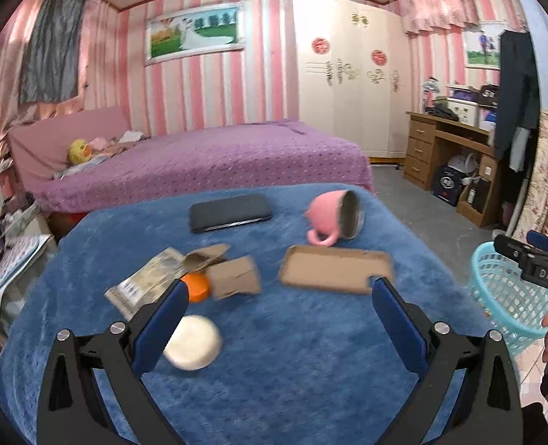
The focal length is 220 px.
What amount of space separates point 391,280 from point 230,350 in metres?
0.214

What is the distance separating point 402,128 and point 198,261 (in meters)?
3.014

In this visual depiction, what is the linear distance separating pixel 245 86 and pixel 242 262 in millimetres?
2854

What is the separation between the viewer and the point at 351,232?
354mm

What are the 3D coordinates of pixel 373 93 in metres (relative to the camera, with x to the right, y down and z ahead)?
(1.171, -1.520, 2.144)

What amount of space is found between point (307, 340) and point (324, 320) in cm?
3.2

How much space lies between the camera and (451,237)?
1143 millimetres

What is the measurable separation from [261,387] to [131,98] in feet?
10.966

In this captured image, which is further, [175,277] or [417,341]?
[175,277]

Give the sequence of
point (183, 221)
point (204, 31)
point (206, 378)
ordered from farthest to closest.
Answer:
point (204, 31) > point (183, 221) > point (206, 378)

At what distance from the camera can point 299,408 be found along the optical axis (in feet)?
0.461

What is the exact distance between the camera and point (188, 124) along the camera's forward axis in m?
2.589

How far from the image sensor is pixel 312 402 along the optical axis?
0.146 metres

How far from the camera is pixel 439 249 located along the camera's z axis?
1.056 m

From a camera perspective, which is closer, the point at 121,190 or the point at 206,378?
the point at 206,378

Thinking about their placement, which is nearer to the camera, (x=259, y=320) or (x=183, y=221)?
(x=259, y=320)

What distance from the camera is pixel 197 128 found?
2.640m

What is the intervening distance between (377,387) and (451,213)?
6.108ft

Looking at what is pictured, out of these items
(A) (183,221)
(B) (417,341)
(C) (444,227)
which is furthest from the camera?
(C) (444,227)

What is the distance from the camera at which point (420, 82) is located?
2.000 metres

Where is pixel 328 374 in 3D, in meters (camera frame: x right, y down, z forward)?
(0.049, 0.141, 0.169)

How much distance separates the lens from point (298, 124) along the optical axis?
1.984m

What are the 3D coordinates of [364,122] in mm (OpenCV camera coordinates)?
(1065, -1177, 2310)
